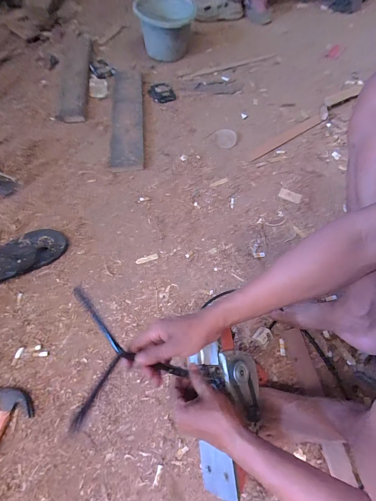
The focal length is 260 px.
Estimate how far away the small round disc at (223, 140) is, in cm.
88.7
